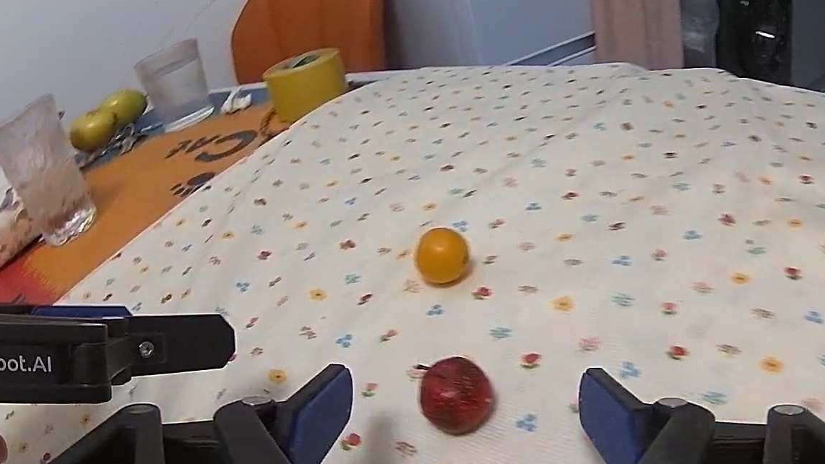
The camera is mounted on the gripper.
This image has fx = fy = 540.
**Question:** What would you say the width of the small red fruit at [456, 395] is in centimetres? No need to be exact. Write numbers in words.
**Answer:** three centimetres

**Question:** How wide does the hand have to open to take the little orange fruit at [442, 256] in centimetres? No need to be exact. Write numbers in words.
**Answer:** three centimetres

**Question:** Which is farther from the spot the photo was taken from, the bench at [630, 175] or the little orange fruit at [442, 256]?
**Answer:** the bench

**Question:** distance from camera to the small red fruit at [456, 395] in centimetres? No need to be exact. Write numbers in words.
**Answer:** eighteen centimetres

